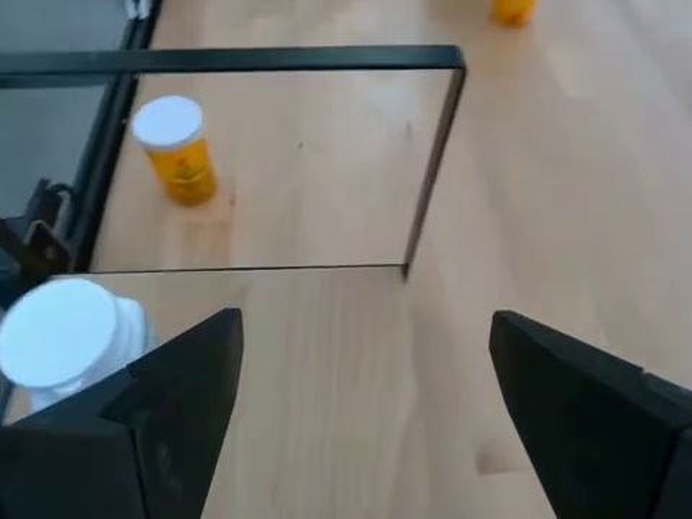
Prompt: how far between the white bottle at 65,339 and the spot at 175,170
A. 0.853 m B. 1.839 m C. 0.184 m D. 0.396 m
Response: C.

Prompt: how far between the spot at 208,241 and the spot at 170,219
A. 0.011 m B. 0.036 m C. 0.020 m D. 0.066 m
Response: B.

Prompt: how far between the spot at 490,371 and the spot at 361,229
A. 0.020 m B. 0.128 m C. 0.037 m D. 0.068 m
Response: B.

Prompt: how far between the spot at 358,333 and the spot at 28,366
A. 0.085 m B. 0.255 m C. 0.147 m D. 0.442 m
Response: C.

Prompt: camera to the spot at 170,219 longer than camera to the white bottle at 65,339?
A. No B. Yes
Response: B.

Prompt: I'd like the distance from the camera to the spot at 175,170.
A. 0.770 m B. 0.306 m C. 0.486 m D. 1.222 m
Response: B.

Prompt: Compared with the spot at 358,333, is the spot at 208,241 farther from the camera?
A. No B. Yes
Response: B.

